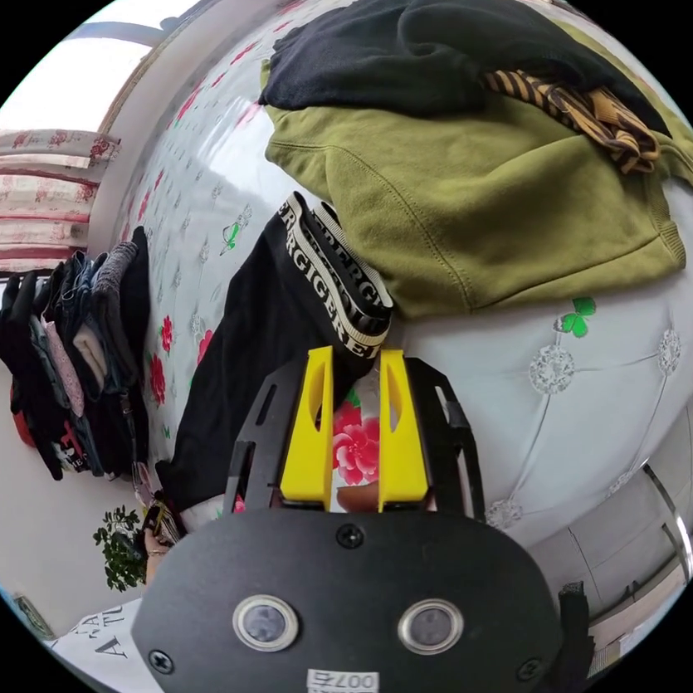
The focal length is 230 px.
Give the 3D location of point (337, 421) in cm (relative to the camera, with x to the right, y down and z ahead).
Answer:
(-0.7, 6.2, 18.6)

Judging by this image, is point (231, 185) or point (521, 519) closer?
point (521, 519)

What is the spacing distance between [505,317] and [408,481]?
0.119 m

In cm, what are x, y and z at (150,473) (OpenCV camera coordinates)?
(-75.3, 48.0, 61.6)

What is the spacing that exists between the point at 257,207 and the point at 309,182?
0.090m

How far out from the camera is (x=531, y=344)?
118 mm

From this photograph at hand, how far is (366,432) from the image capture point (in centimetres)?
17.5

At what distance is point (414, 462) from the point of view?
6.5cm

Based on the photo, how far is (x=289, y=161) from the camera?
188 millimetres

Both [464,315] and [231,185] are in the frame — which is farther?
[231,185]

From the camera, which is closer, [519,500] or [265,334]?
[519,500]

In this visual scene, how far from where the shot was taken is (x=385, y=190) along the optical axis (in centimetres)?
12.7

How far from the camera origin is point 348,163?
0.460 ft

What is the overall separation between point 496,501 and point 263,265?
27.9cm

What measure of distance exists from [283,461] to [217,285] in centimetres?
28.3

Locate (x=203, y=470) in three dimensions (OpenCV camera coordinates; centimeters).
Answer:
(-24.8, 21.4, 32.3)

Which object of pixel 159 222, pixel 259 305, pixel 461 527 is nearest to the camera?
pixel 461 527

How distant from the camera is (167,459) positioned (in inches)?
18.30

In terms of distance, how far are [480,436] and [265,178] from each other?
0.333 metres

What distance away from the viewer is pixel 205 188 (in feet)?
1.017

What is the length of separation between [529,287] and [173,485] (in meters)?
0.714

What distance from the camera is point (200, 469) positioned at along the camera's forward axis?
329 millimetres

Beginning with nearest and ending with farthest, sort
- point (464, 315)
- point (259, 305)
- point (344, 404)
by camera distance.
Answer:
point (464, 315) < point (344, 404) < point (259, 305)
